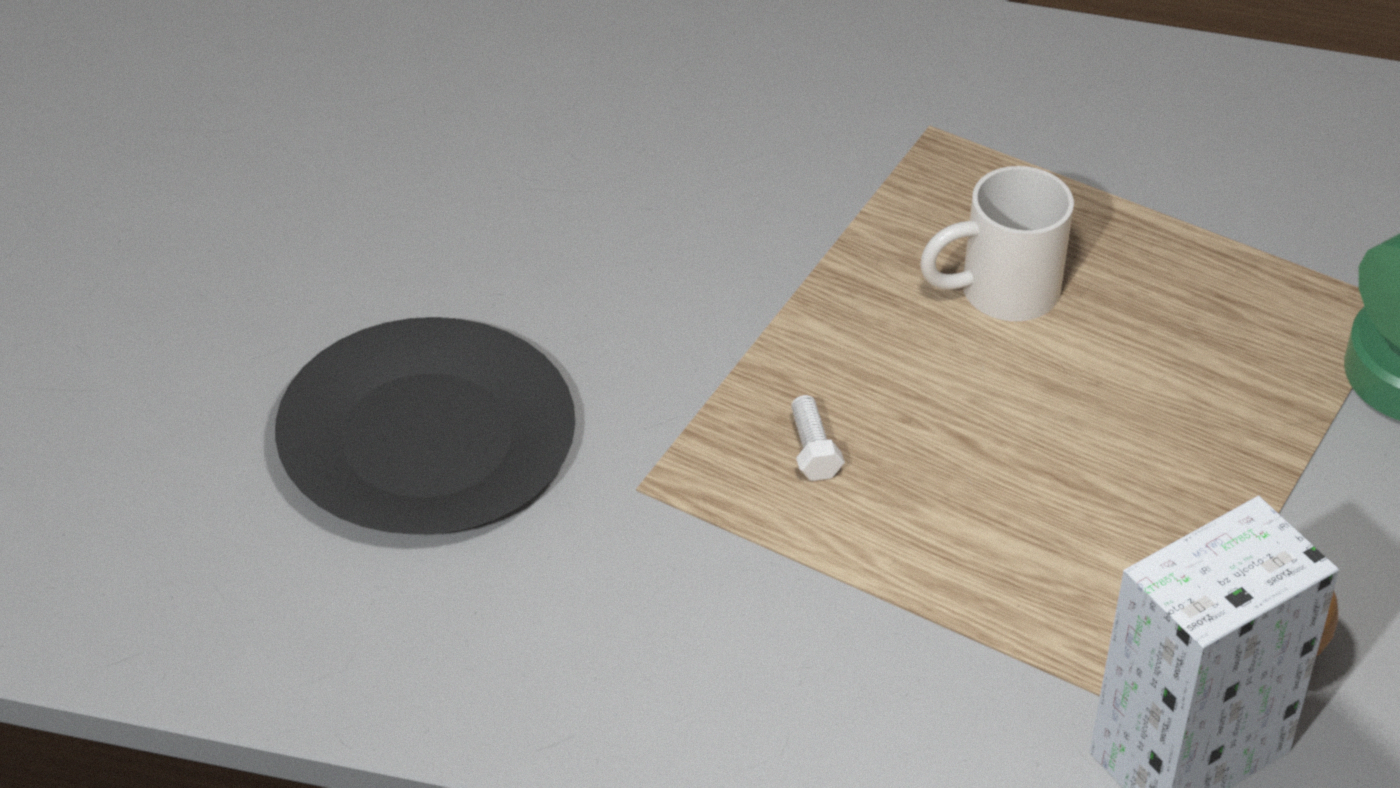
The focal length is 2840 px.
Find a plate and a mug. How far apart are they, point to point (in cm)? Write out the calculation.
Plate: pixel (425, 425), depth ≈ 180.1 cm
Mug: pixel (1009, 244), depth ≈ 183.0 cm
Difference across the image ≈ 39.1 cm
Depth difference = 183.0 - 180.1 = 2.9 cm
Total distance = sqrt(difference across the image^2 + depth difference^2) = sqrt(39.1^2 + 2.9^2) = 39.2 cm
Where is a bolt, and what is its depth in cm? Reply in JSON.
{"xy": [815, 442], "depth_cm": 176.4}
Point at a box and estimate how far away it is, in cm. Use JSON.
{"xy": [1212, 653], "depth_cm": 149.3}
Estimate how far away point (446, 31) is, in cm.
208.3
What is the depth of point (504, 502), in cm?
174.3
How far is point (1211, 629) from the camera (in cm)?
149.0
